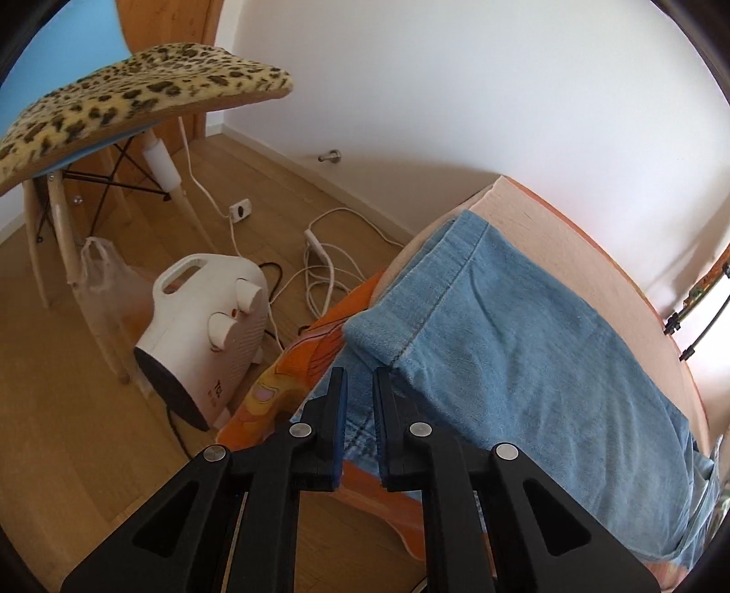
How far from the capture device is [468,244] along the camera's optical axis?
0.220 metres

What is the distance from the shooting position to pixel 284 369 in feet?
0.458

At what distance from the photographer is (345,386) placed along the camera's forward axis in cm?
10.5

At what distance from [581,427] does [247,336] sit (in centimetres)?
35.8

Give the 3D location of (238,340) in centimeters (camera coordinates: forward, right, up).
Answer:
(30.4, -14.2, -3.9)

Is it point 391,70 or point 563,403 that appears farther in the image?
point 391,70

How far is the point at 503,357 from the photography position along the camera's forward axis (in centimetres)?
15.4

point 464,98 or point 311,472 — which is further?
point 464,98

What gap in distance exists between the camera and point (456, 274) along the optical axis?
0.190 m

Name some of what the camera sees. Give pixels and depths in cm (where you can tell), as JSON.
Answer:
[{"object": "leopard-cushioned chair", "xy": [137, 96]}, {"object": "white fan heater", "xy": [205, 333], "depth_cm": 24.9}, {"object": "jeans", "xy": [511, 319], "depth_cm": 17.9}]

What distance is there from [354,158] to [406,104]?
0.226 meters

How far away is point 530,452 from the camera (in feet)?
0.385

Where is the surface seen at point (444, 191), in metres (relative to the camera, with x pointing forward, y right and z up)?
(0.629, 0.203, 0.282)

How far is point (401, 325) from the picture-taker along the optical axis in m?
0.143

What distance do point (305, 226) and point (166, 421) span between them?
56.8cm

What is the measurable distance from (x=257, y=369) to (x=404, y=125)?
24.98 inches

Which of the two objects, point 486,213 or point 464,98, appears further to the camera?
point 464,98

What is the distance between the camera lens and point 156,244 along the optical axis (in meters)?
0.562
